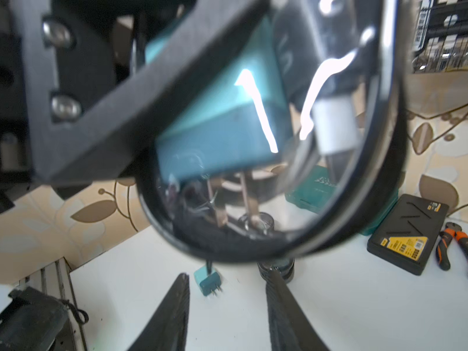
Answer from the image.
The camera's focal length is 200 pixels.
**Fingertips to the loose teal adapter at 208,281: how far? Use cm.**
33.6 centimeters.

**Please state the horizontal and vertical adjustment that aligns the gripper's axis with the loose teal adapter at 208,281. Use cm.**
3.1 centimeters to the left and 27.0 centimeters down.

